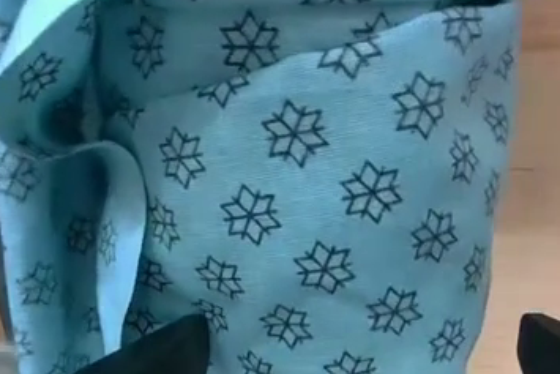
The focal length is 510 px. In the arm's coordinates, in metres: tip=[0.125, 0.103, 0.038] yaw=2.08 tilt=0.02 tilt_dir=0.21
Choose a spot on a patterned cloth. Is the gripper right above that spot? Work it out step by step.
Patterned cloth: pixel (248, 103)
Going straight down, the gripper lands at: (368, 332)
Error right in the image ≈ -0.023 m
Error up in the image ≈ 0.047 m
Image right, in the arm's axes = (cos(yaw), sin(yaw)) = (cos(2.08), sin(2.08)) = (-0.487, 0.873)
Image up, in the arm's axes = (-sin(yaw), cos(yaw)) = (-0.873, -0.487)
Move = error right × image right + error up × image up = -0.023 × (-0.487, 0.873) + 0.047 × (-0.873, -0.487) = (-0.030, -0.043) m
Goal = tip + move = (0.125, 0.103) + (-0.030, -0.043) = (0.095, 0.060) m
Length of the move = √((-0.030)² + (-0.043)²) = 0.052 m
Lined up (within 0.02 m)? 0.052 ≥ 0.02, so no
